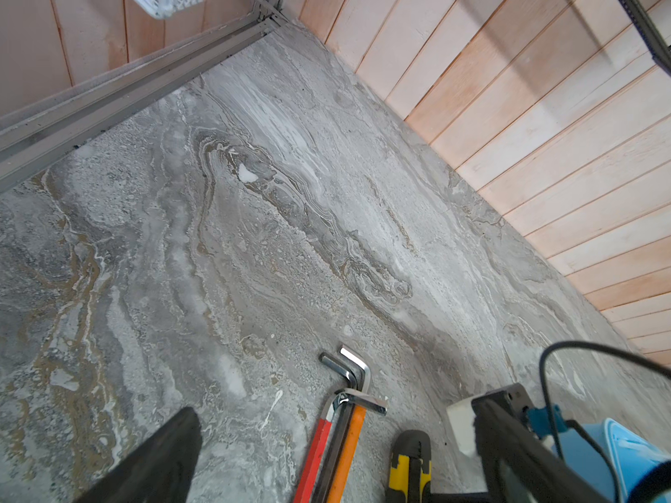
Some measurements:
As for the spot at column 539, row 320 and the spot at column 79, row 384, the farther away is the spot at column 539, row 320.
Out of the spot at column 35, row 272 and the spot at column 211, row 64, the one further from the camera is the spot at column 211, row 64.
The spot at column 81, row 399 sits 17 centimeters from the camera.
